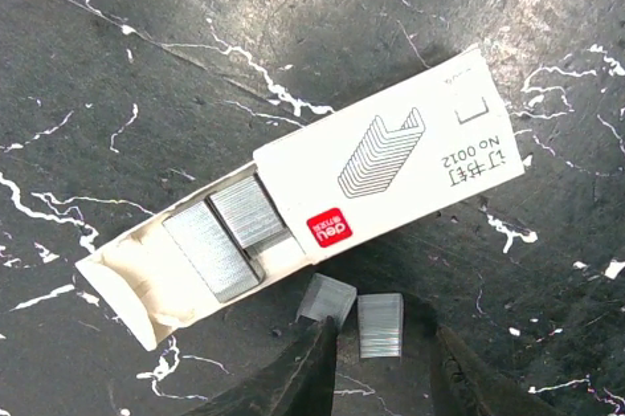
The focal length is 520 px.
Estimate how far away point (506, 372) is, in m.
0.16
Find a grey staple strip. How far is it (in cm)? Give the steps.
Location: (379, 312)
Opposite edges: (359, 327), (401, 325)
Size in pixels = √((401 - 359)² + (327 - 325)²) = 42 px
Physical size ≈ 1.2 cm
Depth = focal length · physical size / size in pixels = 520 · 1.2 / 42 = 14.9 cm
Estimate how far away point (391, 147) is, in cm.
11.2
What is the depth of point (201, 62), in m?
0.12
